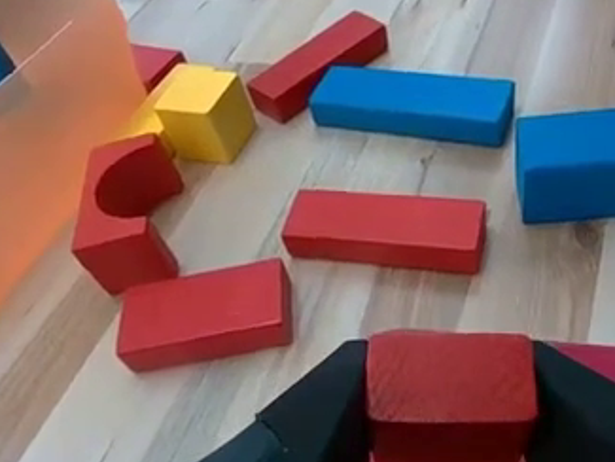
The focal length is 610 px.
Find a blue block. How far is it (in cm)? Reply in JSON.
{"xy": [379, 101], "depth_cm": 27.6}
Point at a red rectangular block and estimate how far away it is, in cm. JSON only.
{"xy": [207, 317], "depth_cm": 21.5}
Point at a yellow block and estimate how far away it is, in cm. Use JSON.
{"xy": [201, 105], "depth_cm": 26.8}
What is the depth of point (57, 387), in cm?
22.3
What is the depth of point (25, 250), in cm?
26.0
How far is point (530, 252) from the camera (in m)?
0.229
